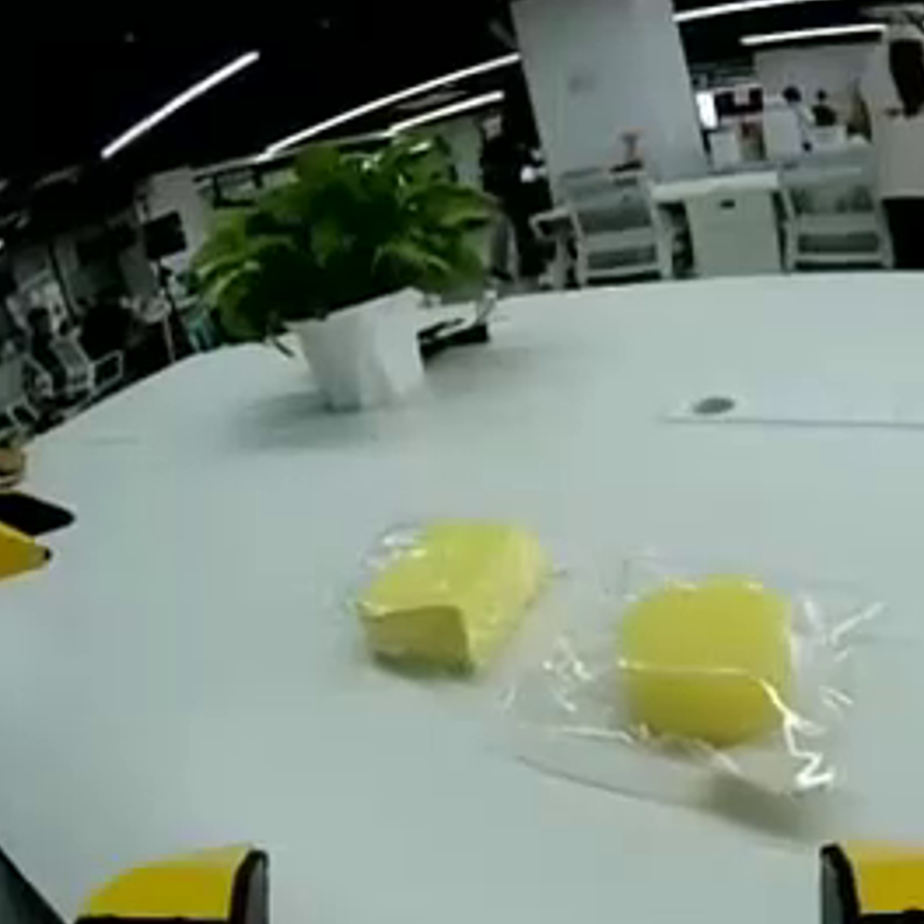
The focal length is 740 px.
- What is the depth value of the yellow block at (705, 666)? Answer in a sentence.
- Its depth is about 29.3 centimetres.
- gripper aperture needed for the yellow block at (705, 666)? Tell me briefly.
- Around 7.1 centimetres, I'd say.
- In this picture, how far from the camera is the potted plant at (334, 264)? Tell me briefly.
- Roughly 77.7 centimetres.
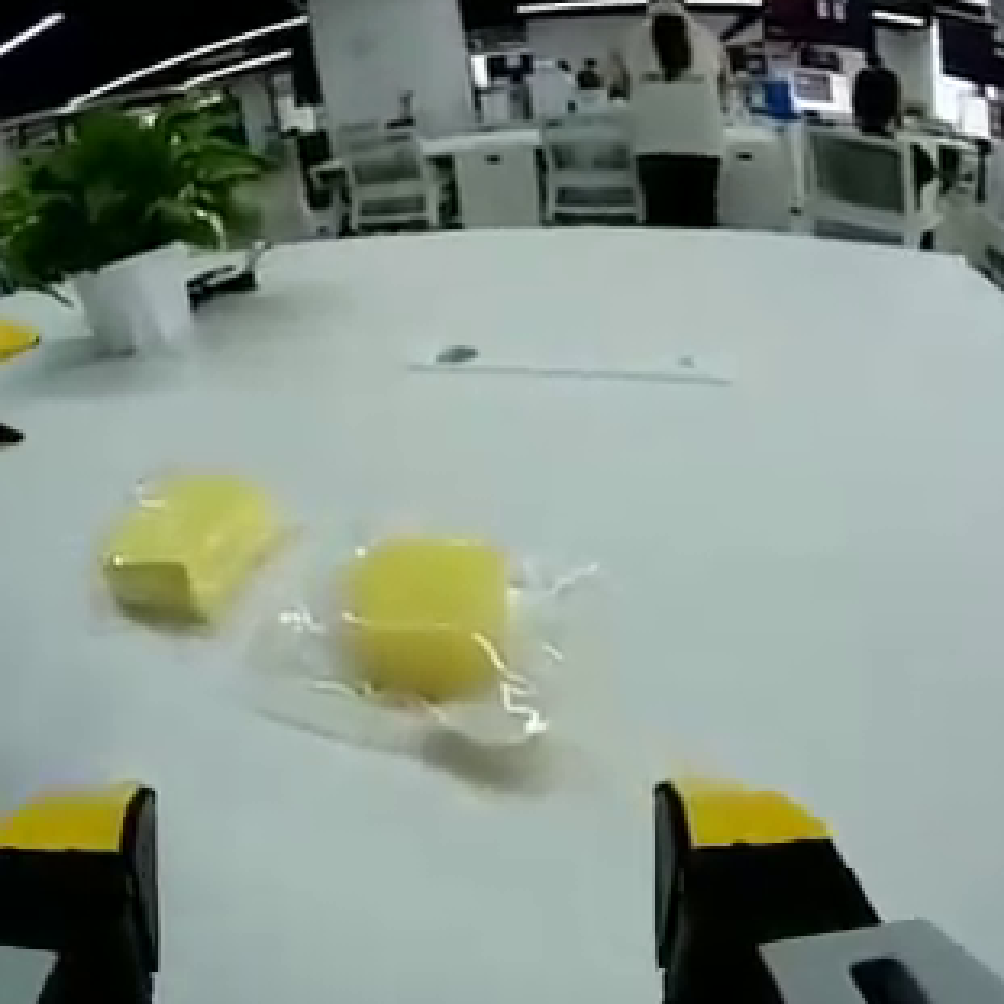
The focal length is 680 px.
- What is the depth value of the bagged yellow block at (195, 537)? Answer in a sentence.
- Its depth is about 36.4 centimetres.
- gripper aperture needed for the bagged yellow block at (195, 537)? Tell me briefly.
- Around 10.1 centimetres, I'd say.
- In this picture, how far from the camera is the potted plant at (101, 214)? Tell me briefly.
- Roughly 67.9 centimetres.
